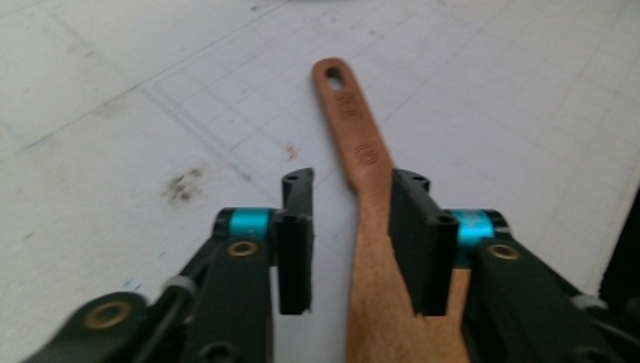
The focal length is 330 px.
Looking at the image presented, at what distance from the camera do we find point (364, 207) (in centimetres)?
14.7

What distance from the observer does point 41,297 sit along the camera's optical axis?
0.129m

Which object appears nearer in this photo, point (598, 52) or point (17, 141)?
point (17, 141)

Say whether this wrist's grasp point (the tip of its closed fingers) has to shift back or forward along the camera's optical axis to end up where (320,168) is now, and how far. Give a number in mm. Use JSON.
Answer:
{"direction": "forward", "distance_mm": 54}

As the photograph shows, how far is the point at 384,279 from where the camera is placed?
119 mm

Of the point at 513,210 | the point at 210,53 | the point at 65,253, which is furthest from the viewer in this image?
the point at 210,53

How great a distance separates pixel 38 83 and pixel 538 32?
1.100 feet

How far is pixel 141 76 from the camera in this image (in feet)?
0.652

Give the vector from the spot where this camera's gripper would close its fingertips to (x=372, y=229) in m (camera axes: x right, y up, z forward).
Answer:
(0.012, -0.012, 0.022)

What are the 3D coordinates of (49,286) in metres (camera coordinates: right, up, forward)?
(-0.109, -0.042, 0.131)

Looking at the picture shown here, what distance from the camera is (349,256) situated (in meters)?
0.138

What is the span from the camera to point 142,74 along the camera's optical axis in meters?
0.199

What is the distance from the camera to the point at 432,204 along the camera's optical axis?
82 millimetres

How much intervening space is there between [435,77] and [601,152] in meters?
0.101

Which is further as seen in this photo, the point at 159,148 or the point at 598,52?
the point at 598,52

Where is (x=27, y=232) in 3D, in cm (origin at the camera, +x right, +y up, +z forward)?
(-12.8, -2.2, 14.3)

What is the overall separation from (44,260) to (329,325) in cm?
12.2

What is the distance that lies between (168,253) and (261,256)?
93 millimetres

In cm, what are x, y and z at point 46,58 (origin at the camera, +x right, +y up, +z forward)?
(-17.2, 7.7, 20.4)

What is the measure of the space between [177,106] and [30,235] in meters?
0.091

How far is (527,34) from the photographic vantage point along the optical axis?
24.0 centimetres

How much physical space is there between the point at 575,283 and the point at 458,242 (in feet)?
0.347

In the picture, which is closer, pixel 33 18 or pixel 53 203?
pixel 53 203

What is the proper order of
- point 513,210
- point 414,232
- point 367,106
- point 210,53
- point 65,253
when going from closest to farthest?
point 414,232 → point 65,253 → point 513,210 → point 367,106 → point 210,53

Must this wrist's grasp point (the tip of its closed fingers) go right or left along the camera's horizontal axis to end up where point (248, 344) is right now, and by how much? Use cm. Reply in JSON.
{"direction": "left", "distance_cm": 2.0}

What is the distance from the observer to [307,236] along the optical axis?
7.6 cm

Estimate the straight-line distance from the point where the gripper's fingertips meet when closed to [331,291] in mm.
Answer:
43
